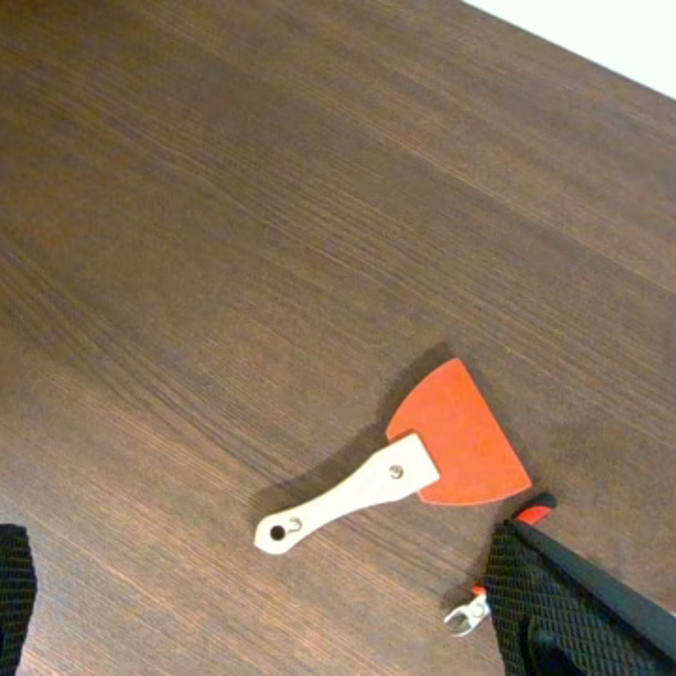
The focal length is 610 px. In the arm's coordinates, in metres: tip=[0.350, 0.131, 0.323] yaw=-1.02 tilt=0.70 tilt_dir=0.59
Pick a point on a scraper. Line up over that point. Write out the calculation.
Scraper: pixel (447, 460)
Spot straight below the gripper: (279, 505)
Gap right in the image ≈ 0.114 m
Gap up in the image ≈ 0.030 m
Image right, in the arm's axes = (cos(yaw), sin(yaw)) = (cos(-1.02), sin(-1.02)) = (0.523, -0.852)
Image up, in the arm's axes = (-sin(yaw), cos(yaw)) = (0.852, 0.523)
Move = gap right · image right + gap up · image up = 0.114 · (0.523, -0.852) + 0.030 · (0.852, 0.523) = (0.085, -0.081) m
Target = tip + move = (0.350, 0.131) + (0.085, -0.081) = (0.435, 0.050) m
Length of the move = √(0.085² + (-0.081)²) = 0.117 m
Lined up before the move (within 0.02 m)? 0.117 ≥ 0.02, so no
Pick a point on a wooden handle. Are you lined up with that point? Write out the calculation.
Wooden handle: pixel (399, 470)
Spot straight below the gripper: (279, 505)
Gap right in the image ≈ 0.080 m
Gap up in the image ≈ 0.024 m
Image right, in the arm's axes = (cos(yaw), sin(yaw)) = (cos(-1.02), sin(-1.02)) = (0.523, -0.852)
Image up, in the arm's axes = (-sin(yaw), cos(yaw)) = (0.852, 0.523)
Move = gap right · image right + gap up · image up = 0.080 · (0.523, -0.852) + 0.024 · (0.852, 0.523) = (0.062, -0.056) m
Target = tip + move = (0.350, 0.131) + (0.062, -0.056) = (0.412, 0.075) m
Length of the move = √(0.062² + (-0.056)²) = 0.084 m
Lined up (within 0.02 m)? 0.084 ≥ 0.02, so no
